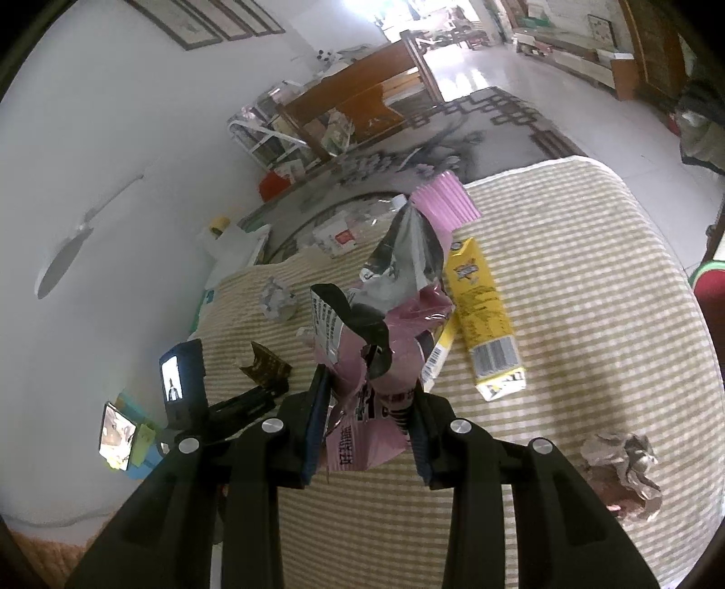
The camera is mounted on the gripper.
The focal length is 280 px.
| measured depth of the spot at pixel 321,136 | 67.1 cm. |
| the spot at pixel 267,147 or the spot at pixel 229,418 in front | The spot at pixel 229,418. |
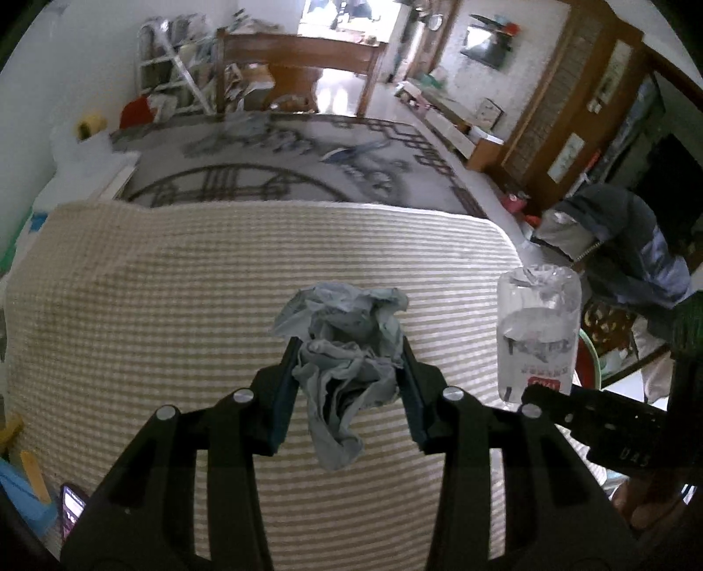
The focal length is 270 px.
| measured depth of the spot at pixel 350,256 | 31.2 cm. |
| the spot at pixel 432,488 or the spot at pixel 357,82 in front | The spot at pixel 432,488. |
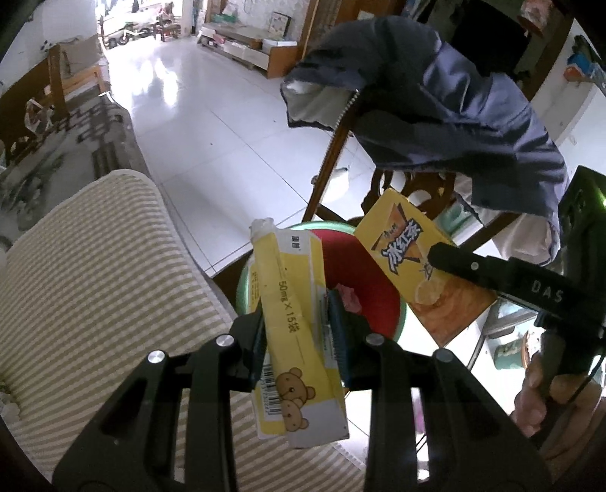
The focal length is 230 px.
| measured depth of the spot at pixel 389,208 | 18.6 cm. |
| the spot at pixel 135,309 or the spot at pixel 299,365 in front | The spot at pixel 299,365. |
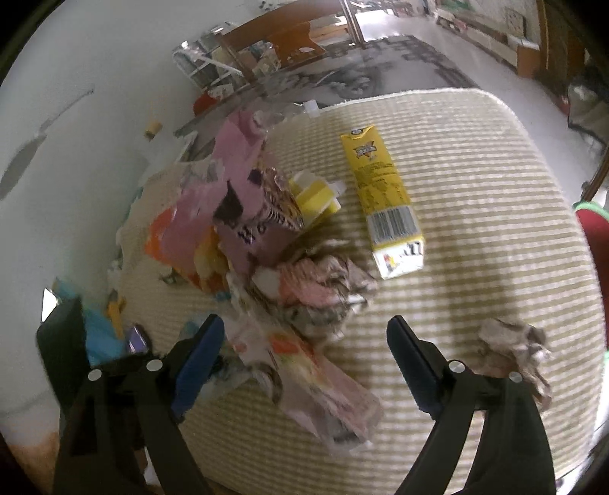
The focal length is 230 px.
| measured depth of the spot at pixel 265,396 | 19.5 cm. |
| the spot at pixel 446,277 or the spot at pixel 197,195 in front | The spot at pixel 197,195. |
